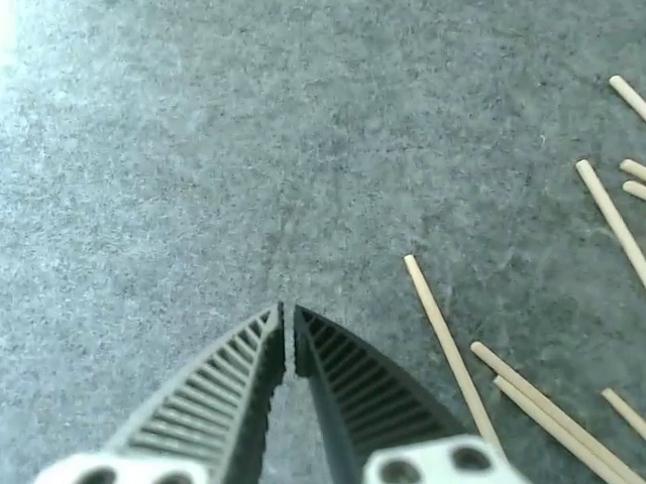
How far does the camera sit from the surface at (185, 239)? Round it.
0.23 m
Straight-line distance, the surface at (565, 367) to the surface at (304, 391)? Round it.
0.12 m
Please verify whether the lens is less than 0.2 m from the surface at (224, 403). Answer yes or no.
yes
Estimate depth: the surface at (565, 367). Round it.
0.20 m
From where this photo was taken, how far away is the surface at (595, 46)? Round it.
0.26 m
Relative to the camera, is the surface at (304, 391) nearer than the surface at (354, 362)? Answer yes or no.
no
